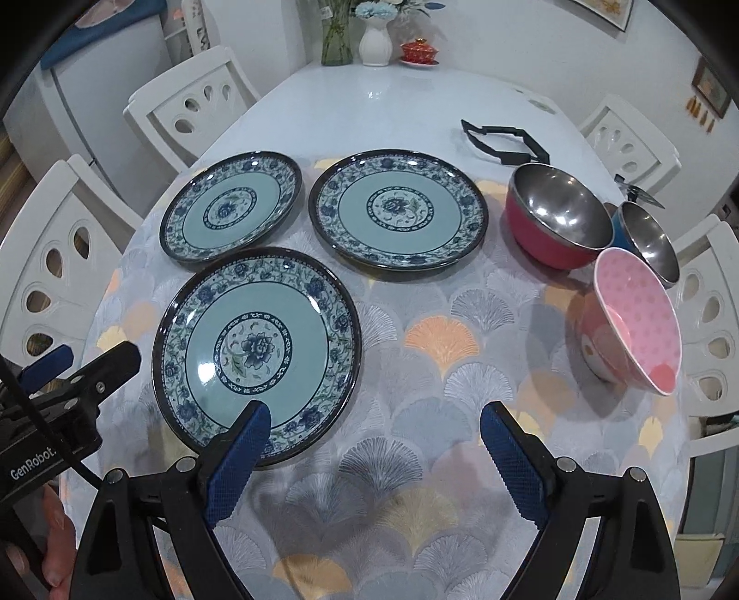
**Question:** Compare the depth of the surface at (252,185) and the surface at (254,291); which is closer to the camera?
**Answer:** the surface at (254,291)

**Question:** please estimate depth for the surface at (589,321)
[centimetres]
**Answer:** 17.9 cm

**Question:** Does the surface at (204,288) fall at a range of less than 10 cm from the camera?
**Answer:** no

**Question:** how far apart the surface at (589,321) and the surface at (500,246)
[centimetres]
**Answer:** 11.5 cm

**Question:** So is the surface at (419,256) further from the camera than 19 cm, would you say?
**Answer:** yes

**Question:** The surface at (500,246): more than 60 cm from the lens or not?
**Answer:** no

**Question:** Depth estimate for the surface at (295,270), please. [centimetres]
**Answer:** 22.4 cm

